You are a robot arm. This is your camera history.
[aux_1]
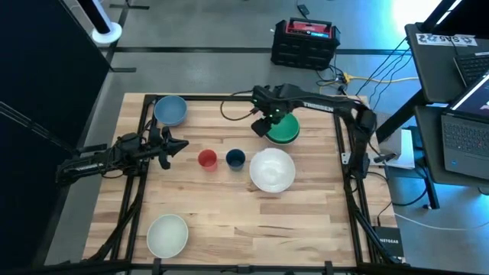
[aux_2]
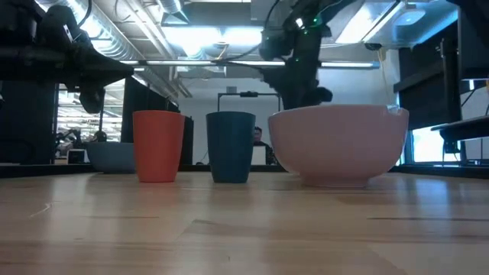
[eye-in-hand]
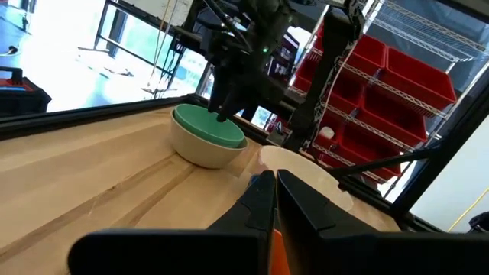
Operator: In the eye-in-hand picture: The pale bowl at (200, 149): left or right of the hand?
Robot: Left.
